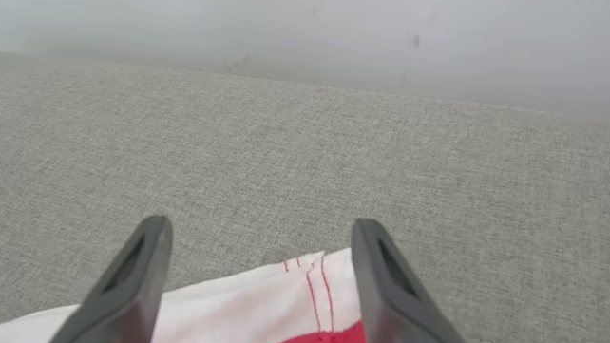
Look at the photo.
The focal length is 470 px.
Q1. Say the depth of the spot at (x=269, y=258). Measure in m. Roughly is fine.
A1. 0.19 m

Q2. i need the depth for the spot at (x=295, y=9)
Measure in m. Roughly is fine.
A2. 0.41 m

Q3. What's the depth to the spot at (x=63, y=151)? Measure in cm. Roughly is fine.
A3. 25 cm

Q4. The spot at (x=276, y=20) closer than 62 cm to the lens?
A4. yes

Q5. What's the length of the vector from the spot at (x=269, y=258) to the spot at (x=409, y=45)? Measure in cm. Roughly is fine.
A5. 28 cm

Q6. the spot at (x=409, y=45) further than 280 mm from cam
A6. yes

